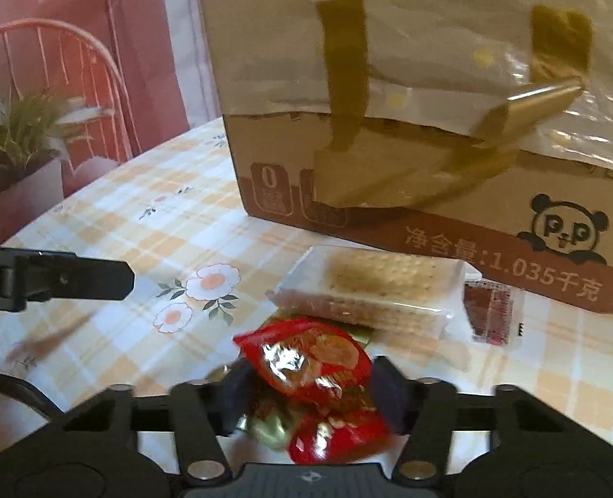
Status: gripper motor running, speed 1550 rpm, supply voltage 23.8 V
Looking at this photo, what's the depth of point (225, 29)? In cm, please. Answer in JSON.
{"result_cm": 20.7}

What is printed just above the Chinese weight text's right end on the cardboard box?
A panda logo

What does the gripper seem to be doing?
Reaching for a red shiny packet

the small dark red sachet near (489, 312) or the potted plant near (11, 152) nearer to camera
Answer in JSON.
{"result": "small dark red sachet"}

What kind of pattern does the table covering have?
Checks with flowers

Is the gold-green wrapper near (270, 425) less than 20 cm out from the lens? Answer in JSON.
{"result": true}

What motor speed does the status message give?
1550 rpm

